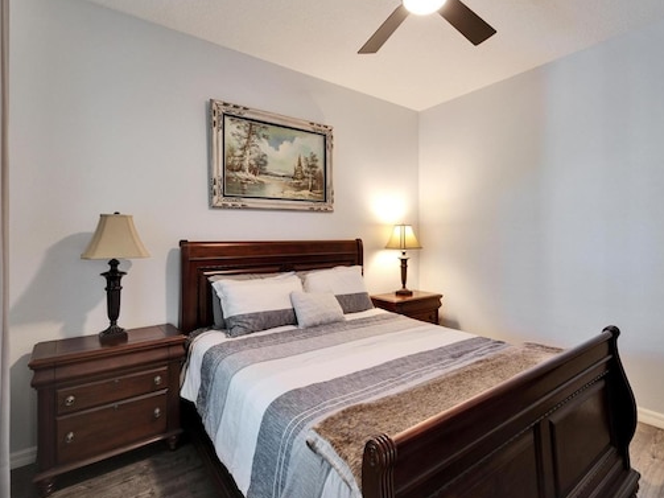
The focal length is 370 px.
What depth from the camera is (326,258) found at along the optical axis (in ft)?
11.3

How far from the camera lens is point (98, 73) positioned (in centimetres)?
252

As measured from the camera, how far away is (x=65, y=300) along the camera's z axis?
2.43 m

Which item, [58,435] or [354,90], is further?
[354,90]

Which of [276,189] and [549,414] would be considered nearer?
[549,414]

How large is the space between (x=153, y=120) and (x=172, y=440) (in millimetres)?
2089

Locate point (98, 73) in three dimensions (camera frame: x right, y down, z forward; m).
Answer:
(-1.47, -1.12, 2.52)

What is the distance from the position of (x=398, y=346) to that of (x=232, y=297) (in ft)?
3.79

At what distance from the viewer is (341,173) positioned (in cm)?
364

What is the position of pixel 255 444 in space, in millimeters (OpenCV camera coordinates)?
(-297, 780, 1526)

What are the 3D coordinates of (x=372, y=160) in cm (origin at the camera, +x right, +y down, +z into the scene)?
(44, -92, 386)

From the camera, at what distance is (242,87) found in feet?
9.96

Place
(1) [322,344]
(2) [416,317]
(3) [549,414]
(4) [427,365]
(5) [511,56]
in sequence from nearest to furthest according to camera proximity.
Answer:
(3) [549,414] < (4) [427,365] < (1) [322,344] < (5) [511,56] < (2) [416,317]

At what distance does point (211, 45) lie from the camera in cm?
290

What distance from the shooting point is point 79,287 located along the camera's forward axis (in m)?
2.47

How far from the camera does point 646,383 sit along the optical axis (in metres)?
2.48

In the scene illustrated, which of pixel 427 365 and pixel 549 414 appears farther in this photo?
pixel 427 365

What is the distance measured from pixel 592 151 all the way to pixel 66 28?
3.70m

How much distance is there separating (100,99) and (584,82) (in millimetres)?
3485

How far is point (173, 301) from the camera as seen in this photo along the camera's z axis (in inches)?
109

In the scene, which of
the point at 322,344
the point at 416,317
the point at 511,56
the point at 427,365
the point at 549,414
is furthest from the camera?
the point at 416,317

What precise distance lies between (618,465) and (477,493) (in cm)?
119

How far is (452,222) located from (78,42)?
3.32m
